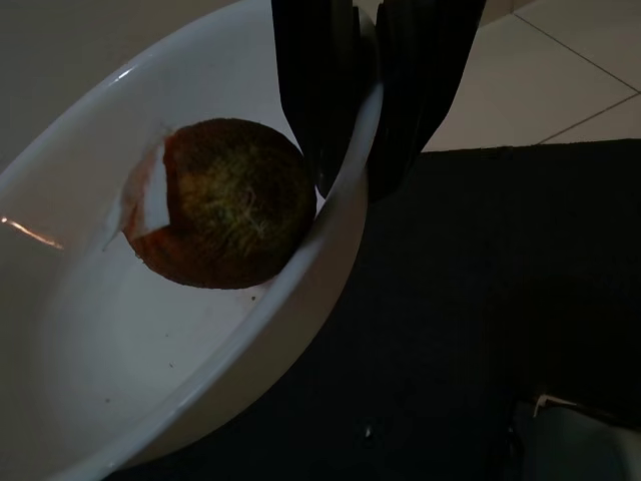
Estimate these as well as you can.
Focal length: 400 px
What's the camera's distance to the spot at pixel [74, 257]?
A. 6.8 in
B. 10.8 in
A
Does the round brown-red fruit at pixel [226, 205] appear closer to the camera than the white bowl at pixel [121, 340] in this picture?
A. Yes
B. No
A
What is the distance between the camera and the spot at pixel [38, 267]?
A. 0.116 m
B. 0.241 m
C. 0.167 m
C
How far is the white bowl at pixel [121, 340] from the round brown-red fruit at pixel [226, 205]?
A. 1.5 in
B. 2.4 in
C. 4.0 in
C
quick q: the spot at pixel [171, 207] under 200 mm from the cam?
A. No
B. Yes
B
